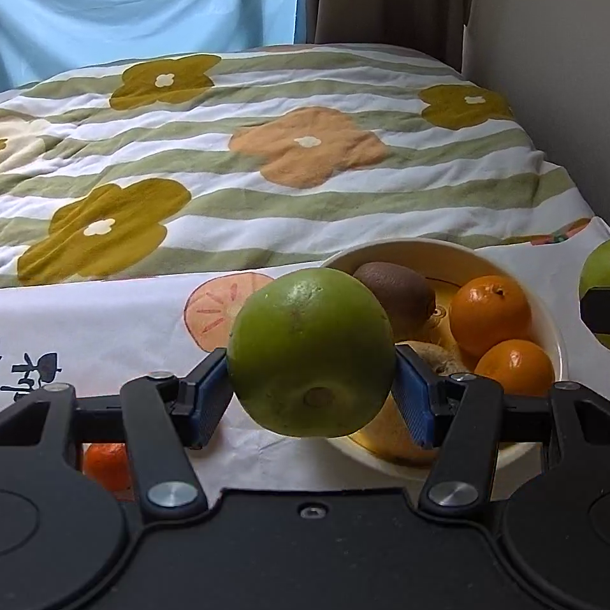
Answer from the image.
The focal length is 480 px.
1. Tell me if the green round fruit @ x=312, y=349 is wider than 83 millimetres.
no
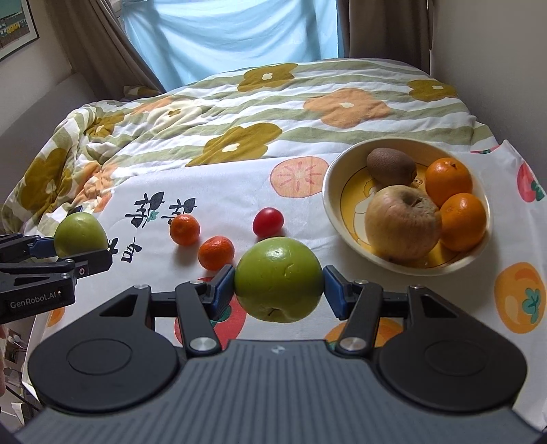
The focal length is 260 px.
2. Tell me if the green fruit @ x=280, y=275 is wider than 83 millimetres.
no
